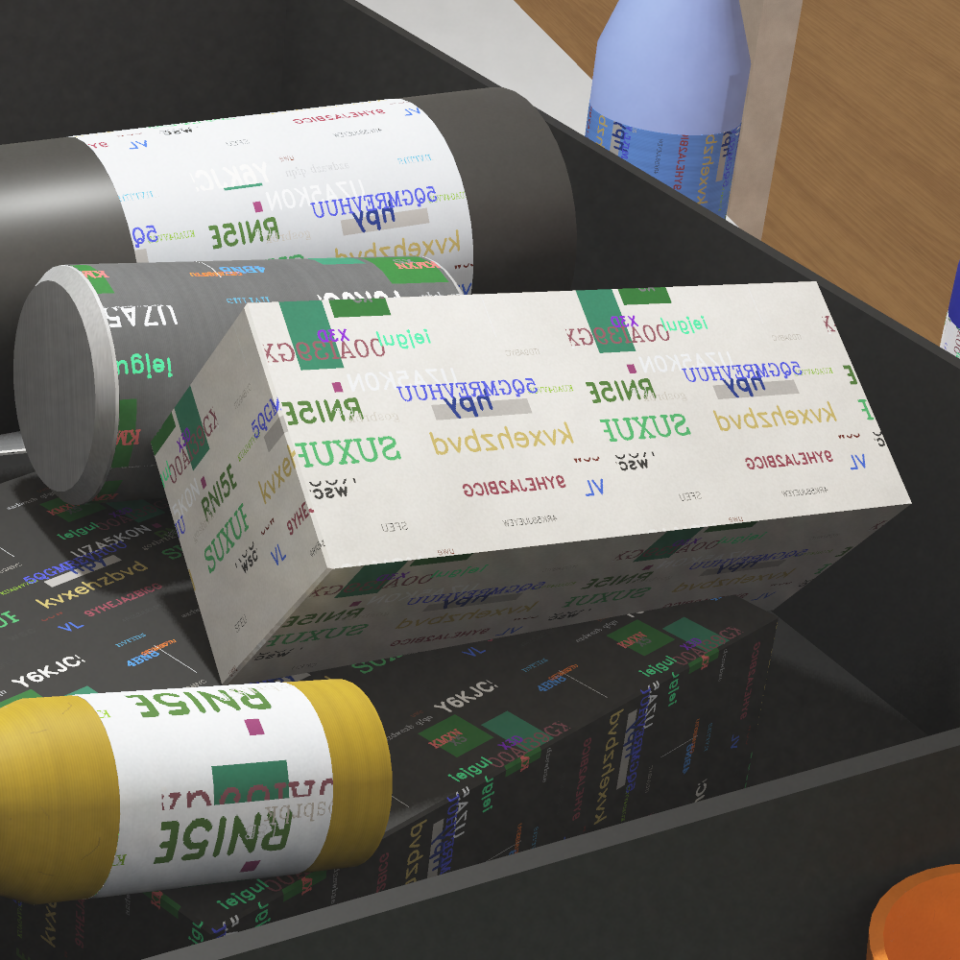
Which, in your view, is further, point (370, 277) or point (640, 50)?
point (640, 50)

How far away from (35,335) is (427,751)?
0.552 ft

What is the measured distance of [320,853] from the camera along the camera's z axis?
0.48 m

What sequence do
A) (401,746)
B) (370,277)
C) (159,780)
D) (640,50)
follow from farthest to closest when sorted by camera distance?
1. (640,50)
2. (370,277)
3. (401,746)
4. (159,780)

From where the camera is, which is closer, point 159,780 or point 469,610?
point 159,780

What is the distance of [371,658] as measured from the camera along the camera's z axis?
1.901 ft

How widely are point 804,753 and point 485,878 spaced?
281 millimetres

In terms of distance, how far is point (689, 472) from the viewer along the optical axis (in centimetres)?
57.6

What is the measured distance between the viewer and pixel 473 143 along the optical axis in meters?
0.72

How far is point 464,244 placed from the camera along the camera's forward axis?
2.351 feet

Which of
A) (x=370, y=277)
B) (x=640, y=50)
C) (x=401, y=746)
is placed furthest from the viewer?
(x=640, y=50)

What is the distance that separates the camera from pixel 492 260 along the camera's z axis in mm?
724

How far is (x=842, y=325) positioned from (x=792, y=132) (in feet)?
12.22

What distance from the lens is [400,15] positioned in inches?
53.97

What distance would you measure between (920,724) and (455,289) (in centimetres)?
20.2

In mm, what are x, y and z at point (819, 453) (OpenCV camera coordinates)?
(92, -7, 601)

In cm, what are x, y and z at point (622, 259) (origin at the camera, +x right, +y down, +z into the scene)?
(5.1, -7.9, 79.6)

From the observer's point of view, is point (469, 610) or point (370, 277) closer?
point (469, 610)

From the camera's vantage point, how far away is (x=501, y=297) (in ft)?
1.89

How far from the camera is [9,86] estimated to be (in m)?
0.94

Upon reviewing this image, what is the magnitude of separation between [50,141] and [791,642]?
11.35 inches

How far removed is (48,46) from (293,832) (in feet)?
1.81

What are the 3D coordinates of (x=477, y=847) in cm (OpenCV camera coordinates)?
(-0.1, 9.1, 54.9)
